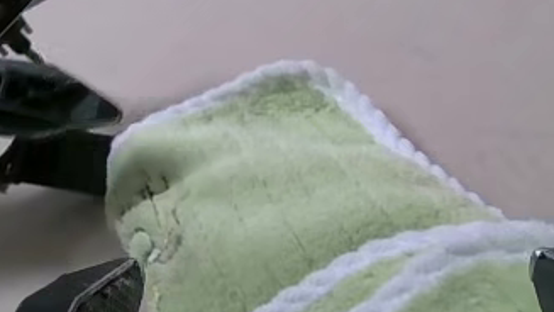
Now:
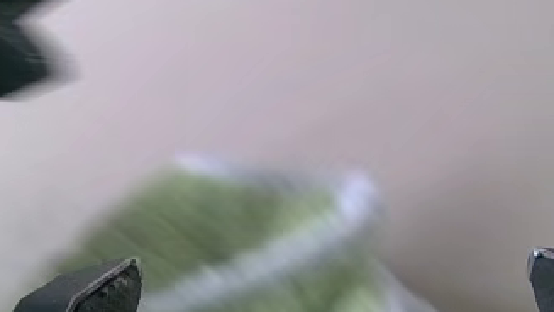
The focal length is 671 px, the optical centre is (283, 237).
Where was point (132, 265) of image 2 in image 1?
on the gripper
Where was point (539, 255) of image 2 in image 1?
on the gripper
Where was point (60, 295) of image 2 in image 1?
on the gripper
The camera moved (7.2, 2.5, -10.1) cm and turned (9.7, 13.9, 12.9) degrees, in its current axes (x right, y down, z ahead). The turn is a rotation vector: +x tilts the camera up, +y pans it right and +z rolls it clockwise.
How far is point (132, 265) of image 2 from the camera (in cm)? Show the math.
Same point in image 1: it moves with the camera, so can't triangulate
Estimated depth ~ 10.3 cm
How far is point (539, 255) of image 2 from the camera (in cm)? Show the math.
Same point in image 1: it moves with the camera, so can't triangulate
Estimated depth ~ 10.1 cm
